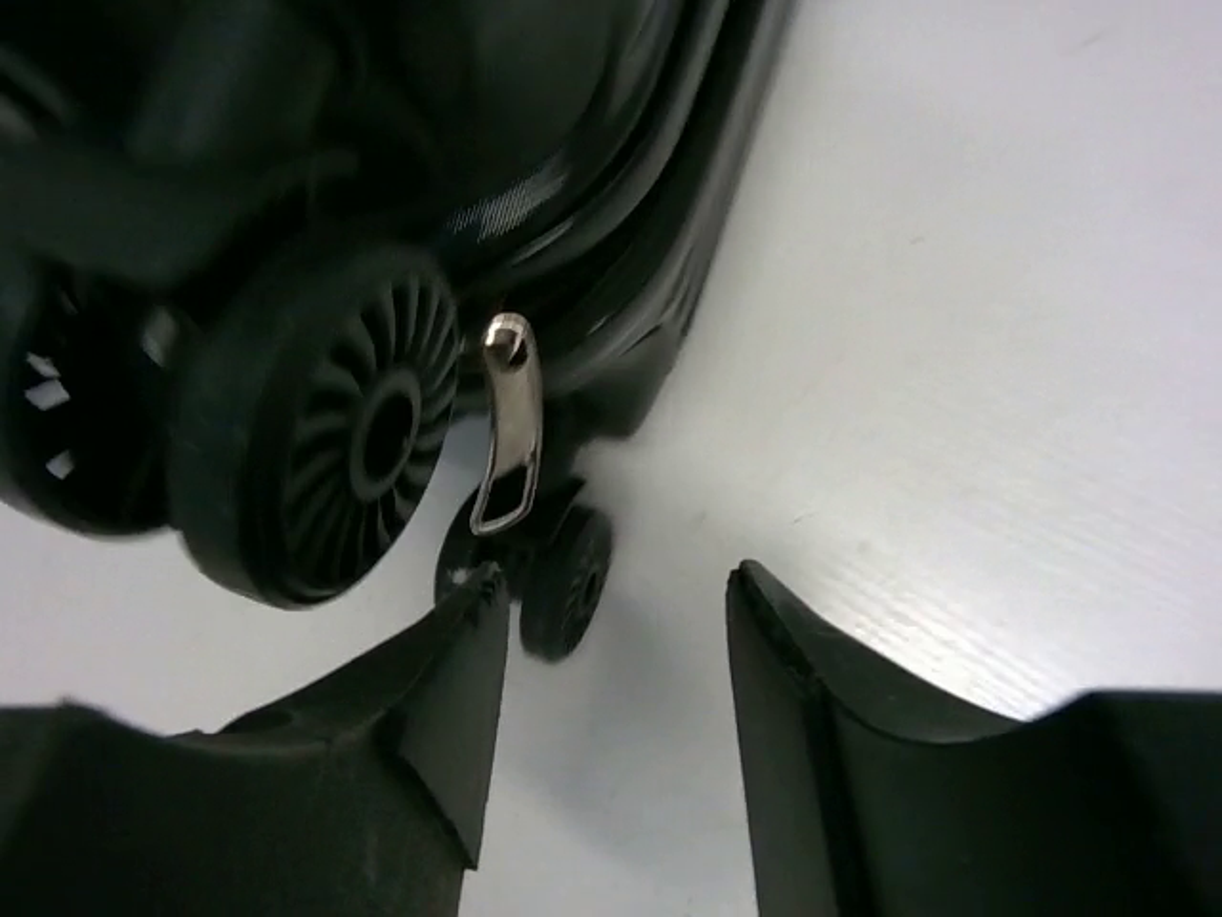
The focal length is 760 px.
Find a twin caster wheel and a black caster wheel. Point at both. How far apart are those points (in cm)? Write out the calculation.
Twin caster wheel: at (277, 434), depth ≈ 8.7 cm
Black caster wheel: at (316, 400), depth ≈ 9.2 cm
Offset across the image ≈ 0.5 cm
Depth offset = 9.2 - 8.7 = 0.5 cm
Distance = √(offset across the image² + depth offset²) = √(0.5² + 0.5²) = 0.7 cm
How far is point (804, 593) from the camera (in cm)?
25.1
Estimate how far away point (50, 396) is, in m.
0.09
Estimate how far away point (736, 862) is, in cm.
24.1
